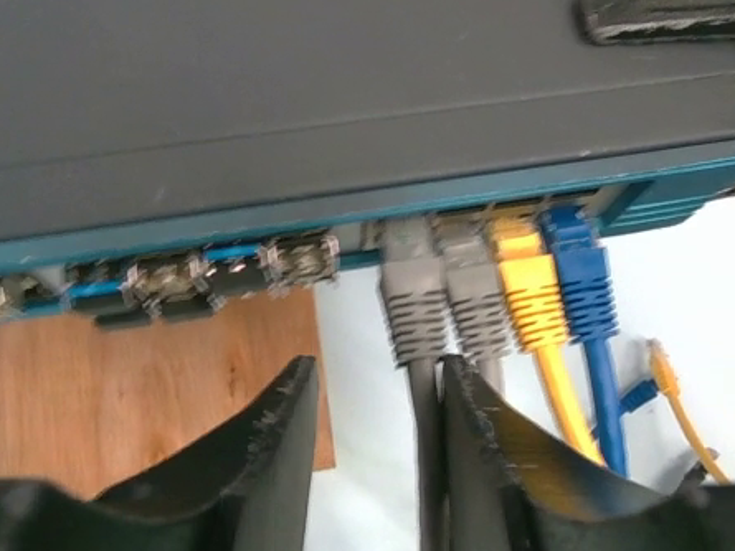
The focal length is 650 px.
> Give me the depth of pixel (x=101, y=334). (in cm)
Roughly 42.7 cm.
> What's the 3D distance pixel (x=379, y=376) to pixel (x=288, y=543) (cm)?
Somewhere around 32.5 cm.
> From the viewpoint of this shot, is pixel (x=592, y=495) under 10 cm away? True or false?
true
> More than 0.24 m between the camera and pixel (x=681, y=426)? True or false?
true
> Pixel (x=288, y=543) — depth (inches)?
It's roughly 4.2 in from the lens.
